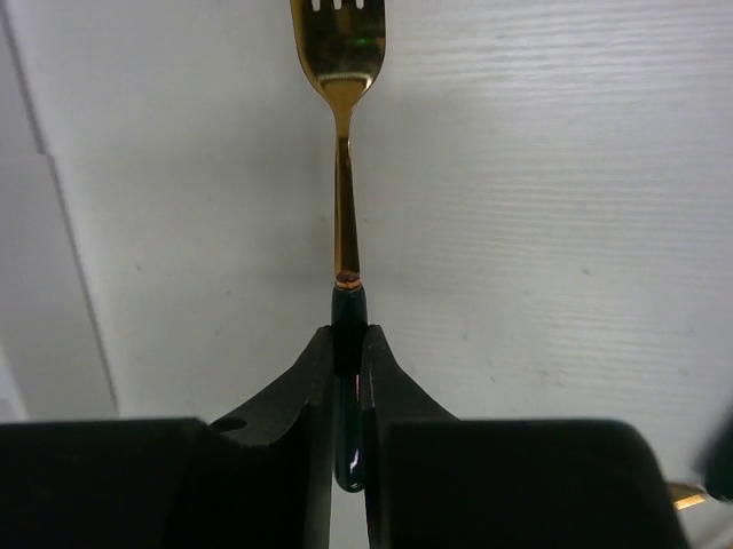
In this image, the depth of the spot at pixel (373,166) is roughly 15.9 centimeters.
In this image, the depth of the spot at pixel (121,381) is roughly 20.8 centimeters.
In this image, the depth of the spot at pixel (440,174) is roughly 15.7 centimeters.
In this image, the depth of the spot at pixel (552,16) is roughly 13.7 centimeters.
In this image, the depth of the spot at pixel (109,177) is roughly 17.4 centimeters.
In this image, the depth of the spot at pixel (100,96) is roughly 16.3 centimeters.
